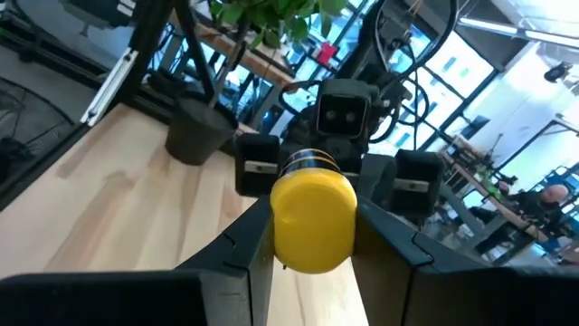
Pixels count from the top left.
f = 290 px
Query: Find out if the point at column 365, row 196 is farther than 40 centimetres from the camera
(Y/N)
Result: N
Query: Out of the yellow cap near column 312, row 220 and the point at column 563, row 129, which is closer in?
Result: yellow cap near column 312, row 220
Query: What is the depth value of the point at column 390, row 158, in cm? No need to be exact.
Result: 25
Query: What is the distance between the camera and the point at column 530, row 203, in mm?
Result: 3185
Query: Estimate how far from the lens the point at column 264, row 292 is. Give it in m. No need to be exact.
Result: 0.08
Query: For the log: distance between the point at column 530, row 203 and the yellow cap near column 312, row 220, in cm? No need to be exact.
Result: 408
